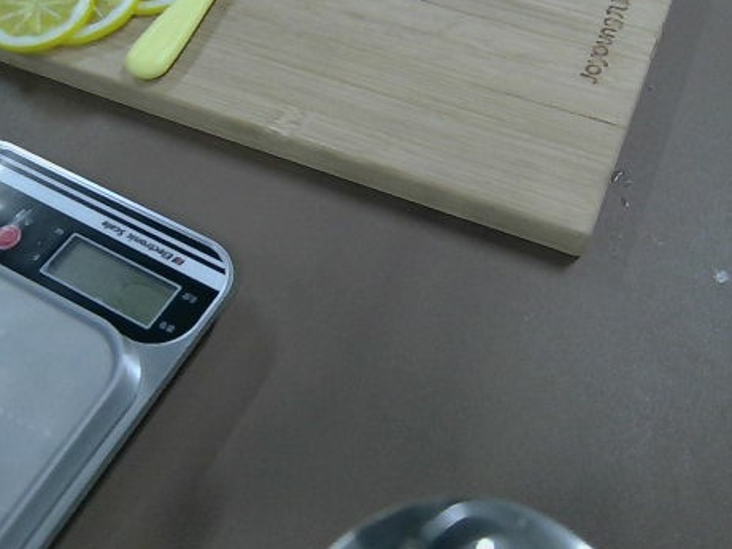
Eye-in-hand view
The camera depth at pixel <559, 440> is 10.7 in.
The z-distance from the camera to pixel <340, 348> is 11.6 in.
The real-world distance between pixel <291, 330> and pixel <340, 348> is approximately 0.9 in.
Comparing pixel <291, 330> and pixel <469, 15>, the more distant object is pixel <469, 15>.
From the lens, pixel <391, 383> is about 11.2 in away.
The direct distance between pixel <469, 15> and pixel <570, 137> works out to 3.5 in.
The distance between the camera and pixel <570, 137> comes out to 12.7 in.
A string stretched from pixel <391, 383> to pixel <559, 440> would measure 2.6 in.
